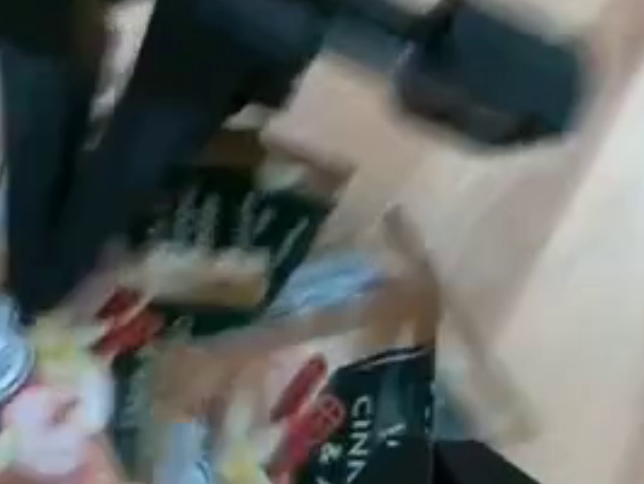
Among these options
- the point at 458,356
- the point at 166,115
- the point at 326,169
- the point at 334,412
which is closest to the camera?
the point at 166,115

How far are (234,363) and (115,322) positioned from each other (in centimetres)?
2.9

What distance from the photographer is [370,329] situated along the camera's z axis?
194 mm

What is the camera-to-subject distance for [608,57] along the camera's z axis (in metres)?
0.306

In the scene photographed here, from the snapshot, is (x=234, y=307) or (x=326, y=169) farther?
(x=326, y=169)

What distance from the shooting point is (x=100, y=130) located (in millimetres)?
165

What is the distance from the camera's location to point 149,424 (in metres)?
0.170

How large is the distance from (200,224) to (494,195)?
0.302 feet

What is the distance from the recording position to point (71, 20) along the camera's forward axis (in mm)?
152

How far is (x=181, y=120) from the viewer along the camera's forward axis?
15.8cm

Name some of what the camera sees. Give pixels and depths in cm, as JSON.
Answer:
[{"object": "similar brown sachet", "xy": [239, 404], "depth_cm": 17.6}]

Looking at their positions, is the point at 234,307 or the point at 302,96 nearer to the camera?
the point at 234,307

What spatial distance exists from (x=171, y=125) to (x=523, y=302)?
0.109 meters

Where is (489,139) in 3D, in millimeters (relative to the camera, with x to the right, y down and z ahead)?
(36, -21, 170)

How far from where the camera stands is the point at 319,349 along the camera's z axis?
18.8cm

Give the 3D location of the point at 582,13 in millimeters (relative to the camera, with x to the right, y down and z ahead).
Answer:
(104, -91, 323)

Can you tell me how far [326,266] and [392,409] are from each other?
4.4 centimetres

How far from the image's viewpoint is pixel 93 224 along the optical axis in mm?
161
